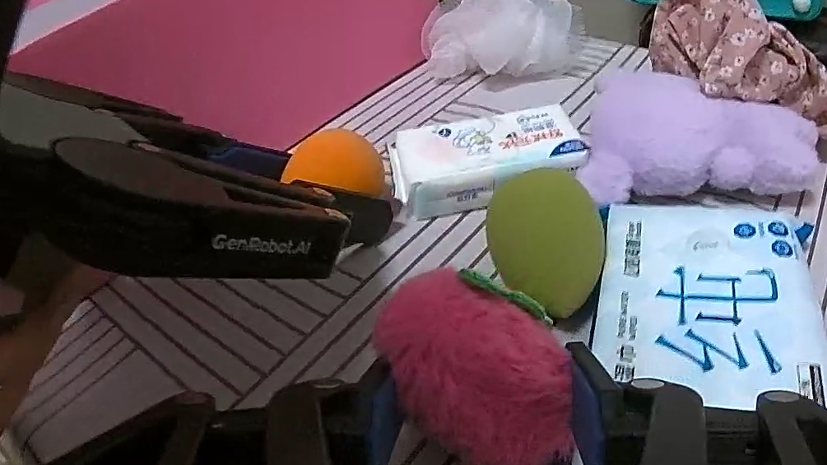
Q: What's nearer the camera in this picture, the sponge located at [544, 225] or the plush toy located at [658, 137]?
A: The sponge.
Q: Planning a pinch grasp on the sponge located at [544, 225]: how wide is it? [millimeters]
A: 38 millimeters.
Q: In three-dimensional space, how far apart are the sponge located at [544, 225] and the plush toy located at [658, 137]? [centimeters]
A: 7.2 centimeters.
